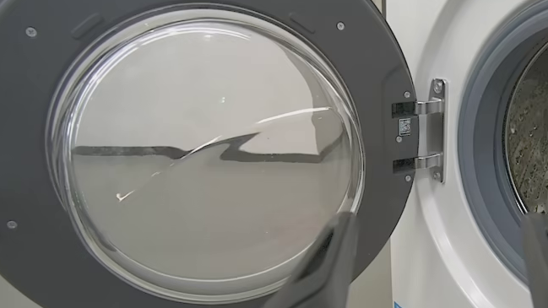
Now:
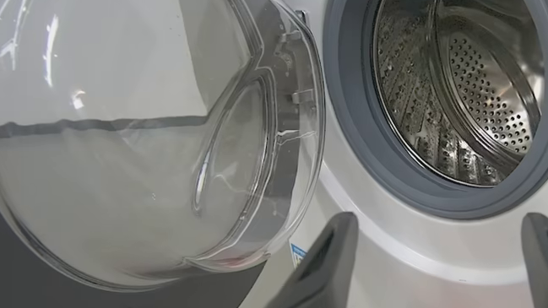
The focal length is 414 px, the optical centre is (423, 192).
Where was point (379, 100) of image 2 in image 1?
[506, 167]
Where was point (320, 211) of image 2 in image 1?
[432, 280]
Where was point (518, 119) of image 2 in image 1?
out of view
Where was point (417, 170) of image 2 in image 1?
hidden
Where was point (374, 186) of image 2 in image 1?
[495, 262]
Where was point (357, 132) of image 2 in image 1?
[484, 204]
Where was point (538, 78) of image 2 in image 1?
out of view
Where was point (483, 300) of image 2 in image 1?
out of view
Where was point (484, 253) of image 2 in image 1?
out of view
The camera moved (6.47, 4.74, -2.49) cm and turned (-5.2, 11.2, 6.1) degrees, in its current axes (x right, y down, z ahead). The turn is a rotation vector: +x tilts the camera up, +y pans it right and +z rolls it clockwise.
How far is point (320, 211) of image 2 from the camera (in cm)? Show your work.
In image 1: (432, 280)
Lens distortion: small
Without the rotation = (432, 280) rotated by (5.2, -11.2, -6.1) degrees = (358, 245)
Disparity in x = 358 - 320 = 38 px
Pixels from centre = 358 - 423 = -65 px
Depth = (focal length * move right - pixels from centre * move ahead) / disparity = (414 * 6.47 - (-65) * (-2.49)) / 38 = (2678.58 - 161.85) / 38 = 2516.73 / 38 = 66.2 cm
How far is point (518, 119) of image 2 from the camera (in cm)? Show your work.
In image 1: out of view, so can't triangulate
Estimated depth: about 83.4 cm
